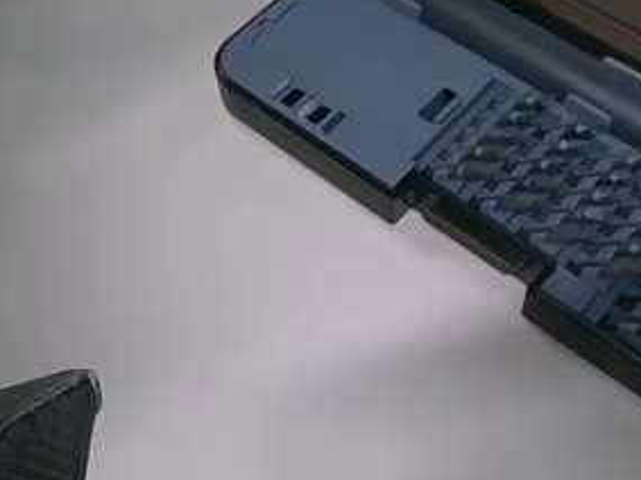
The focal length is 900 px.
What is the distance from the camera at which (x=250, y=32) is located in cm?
29.2

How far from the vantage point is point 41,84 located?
297 mm

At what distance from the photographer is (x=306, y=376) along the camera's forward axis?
237 millimetres

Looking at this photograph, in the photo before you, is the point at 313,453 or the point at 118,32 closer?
the point at 313,453

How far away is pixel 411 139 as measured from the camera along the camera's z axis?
0.27 m

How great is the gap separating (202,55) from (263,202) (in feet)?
0.21

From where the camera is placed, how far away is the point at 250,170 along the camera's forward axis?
0.28 meters

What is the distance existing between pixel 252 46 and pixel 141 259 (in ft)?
0.26

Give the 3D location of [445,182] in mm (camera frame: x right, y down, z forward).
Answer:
(35, -16, 260)

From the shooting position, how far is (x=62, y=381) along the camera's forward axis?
3.56 inches

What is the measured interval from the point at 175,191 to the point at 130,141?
0.99 inches

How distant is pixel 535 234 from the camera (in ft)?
0.82

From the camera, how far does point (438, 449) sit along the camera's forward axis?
22.6 cm

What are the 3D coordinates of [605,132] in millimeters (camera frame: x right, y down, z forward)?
(83, -31, 271)

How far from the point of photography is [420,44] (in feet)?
0.95

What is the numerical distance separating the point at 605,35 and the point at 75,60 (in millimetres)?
171

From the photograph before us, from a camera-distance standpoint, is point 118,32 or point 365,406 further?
point 118,32

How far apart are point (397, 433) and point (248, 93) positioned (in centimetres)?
11.4

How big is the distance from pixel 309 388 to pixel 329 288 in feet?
0.10

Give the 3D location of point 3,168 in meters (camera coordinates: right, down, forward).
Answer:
(-0.099, -0.022, 0.279)
